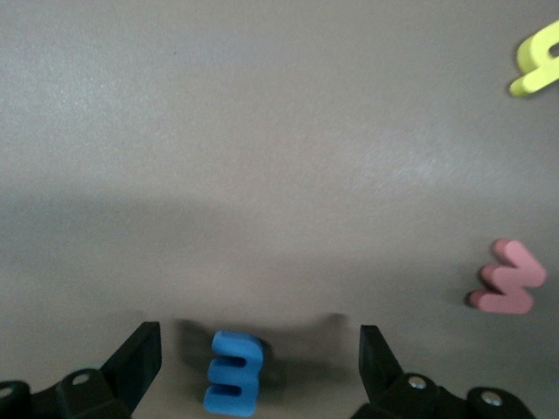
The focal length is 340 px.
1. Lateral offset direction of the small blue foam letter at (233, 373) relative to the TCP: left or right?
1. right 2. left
2.
